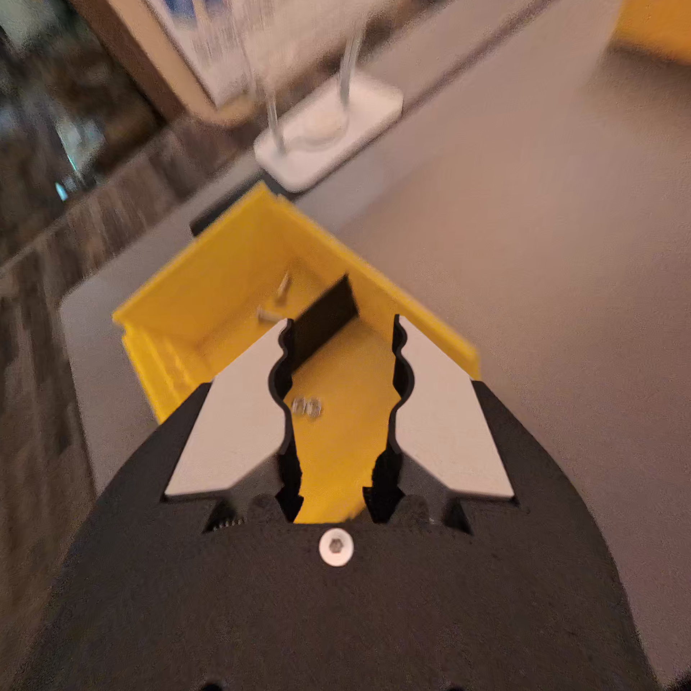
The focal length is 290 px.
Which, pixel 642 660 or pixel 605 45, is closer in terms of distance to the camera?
pixel 642 660

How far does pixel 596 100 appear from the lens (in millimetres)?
354

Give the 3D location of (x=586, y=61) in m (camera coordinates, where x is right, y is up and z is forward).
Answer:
(0.316, 0.373, 0.380)

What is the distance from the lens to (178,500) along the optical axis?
0.062 meters

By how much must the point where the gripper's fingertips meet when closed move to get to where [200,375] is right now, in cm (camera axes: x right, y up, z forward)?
(-16.7, -4.9, 18.2)

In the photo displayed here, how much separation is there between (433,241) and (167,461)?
1.147 ft

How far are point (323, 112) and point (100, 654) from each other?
0.624 m

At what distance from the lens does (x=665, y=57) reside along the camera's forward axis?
348 mm

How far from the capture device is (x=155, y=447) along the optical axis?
2.85 inches

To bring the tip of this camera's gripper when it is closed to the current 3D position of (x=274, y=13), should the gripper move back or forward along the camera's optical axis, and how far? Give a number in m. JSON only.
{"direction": "forward", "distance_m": 0.146}

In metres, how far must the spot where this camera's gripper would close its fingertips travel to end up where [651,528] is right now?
0.273

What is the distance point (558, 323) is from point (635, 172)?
7.70 inches

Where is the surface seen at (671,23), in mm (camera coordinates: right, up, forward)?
(371, 366, 330)

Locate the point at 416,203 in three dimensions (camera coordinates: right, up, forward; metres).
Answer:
(0.092, 0.184, 0.375)

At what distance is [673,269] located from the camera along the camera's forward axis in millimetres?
265

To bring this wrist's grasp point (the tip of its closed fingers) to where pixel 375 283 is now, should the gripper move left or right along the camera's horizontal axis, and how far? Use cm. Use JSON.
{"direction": "right", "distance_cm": 2.4}

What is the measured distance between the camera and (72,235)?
2.048m

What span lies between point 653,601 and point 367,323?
302 mm

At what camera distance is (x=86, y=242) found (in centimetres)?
195.4

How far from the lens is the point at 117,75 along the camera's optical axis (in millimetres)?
2289

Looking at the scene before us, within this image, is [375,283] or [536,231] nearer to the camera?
[375,283]

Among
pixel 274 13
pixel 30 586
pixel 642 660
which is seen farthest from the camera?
pixel 30 586

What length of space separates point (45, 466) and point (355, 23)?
2.008 metres

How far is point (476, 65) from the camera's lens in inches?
17.21

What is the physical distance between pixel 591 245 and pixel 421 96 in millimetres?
348

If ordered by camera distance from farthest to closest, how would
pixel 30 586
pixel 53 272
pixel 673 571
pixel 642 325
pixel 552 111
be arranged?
1. pixel 53 272
2. pixel 30 586
3. pixel 552 111
4. pixel 642 325
5. pixel 673 571

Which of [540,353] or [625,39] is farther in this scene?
[625,39]
